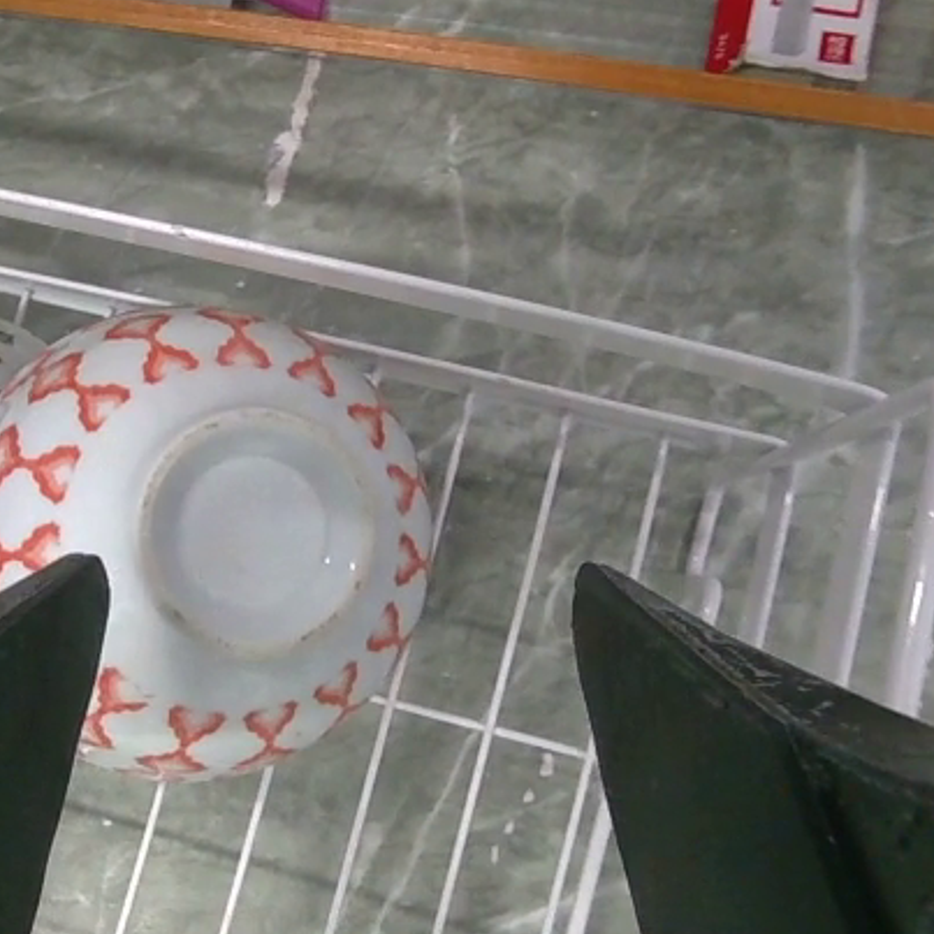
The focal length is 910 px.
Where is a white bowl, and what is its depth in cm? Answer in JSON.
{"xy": [191, 446], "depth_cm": 17.0}
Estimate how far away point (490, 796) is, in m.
0.27
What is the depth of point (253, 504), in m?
0.17
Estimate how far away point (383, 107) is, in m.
0.31
